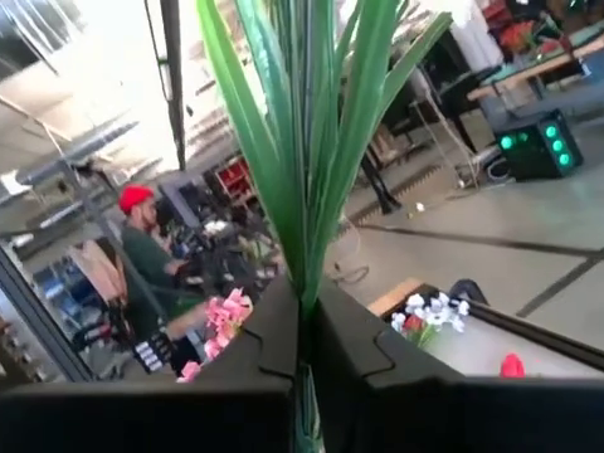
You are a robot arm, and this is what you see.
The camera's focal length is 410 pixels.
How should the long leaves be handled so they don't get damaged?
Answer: Grip them low where the stems bunch together, with light force, so the blades don't crease.
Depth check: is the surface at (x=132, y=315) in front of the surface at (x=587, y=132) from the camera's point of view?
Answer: Yes.
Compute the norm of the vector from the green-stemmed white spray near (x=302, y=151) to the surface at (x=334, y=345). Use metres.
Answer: 0.04 meters.
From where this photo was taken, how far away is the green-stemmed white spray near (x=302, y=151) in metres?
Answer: 0.09 meters.
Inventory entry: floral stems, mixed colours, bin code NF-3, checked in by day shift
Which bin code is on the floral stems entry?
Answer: NF-3
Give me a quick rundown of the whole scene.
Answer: A dark gripper holds a bunch of long green leaves upright in the middle of a tilted view of a workshop. Pink flowers sit to the left, with white flowers and a red bloom on a pale surface to the right. Behind them, someone in a red hat is near some equipment, and a dark box with green lights sits on the floor.
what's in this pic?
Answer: A gripper holding long green leaves in a cluttered workshop, with artificial-looking flowers nearby and a person in a red hat in the background.
